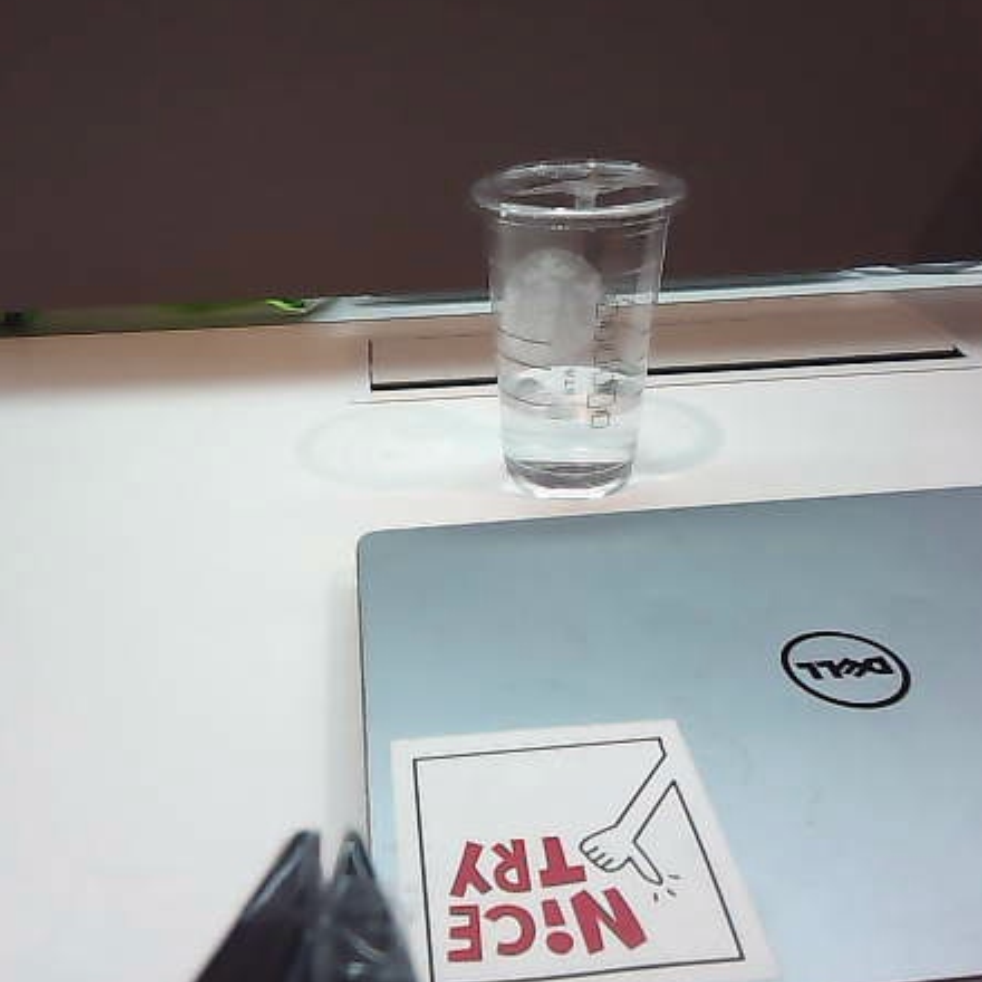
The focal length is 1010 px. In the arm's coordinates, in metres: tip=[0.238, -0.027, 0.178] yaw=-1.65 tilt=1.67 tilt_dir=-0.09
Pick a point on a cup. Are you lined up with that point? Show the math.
Cup: pixel (576, 331)
Where the gripper would land if it went straight down: below the image
Error right in the image ≈ 0.071 m
Error up in the image ≈ 0.364 m
Image right, in the arm's axes = (cos(yaw), sin(yaw)) = (cos(-1.65), sin(-1.65)) = (-0.079, -0.997)
Image up, in the arm's axes = (-sin(yaw), cos(yaw)) = (0.997, -0.079)
Move = error right · image right + error up · image up = 0.071 · (-0.079, -0.997) + 0.364 · (0.997, -0.079) = (0.357, -0.100) m
Goal = tip + move = (0.238, -0.027) + (0.357, -0.100) = (0.595, -0.127) m
Distance to move = √(0.357² + (-0.100)²) = 0.371 m
Lined up (within 0.02 m)? 0.371 ≥ 0.02, so no
